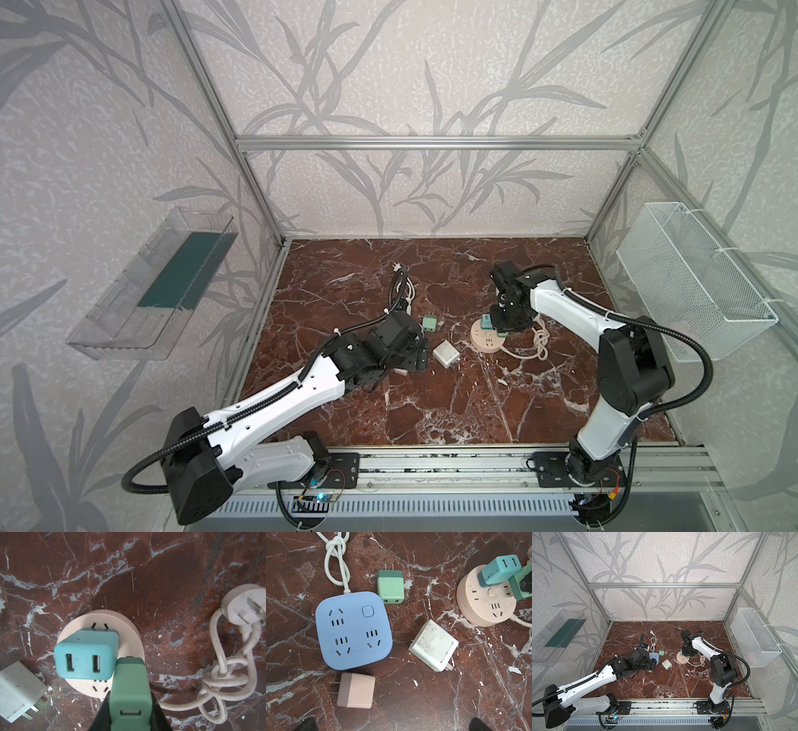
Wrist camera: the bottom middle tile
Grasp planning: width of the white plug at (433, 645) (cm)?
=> About 6.0cm, judging by the image.
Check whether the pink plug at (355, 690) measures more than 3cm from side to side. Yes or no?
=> Yes
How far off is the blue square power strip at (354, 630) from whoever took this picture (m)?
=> That's 0.228m.
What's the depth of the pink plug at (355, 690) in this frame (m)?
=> 0.218m or so.
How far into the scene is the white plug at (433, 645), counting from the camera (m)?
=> Roughly 0.245m.
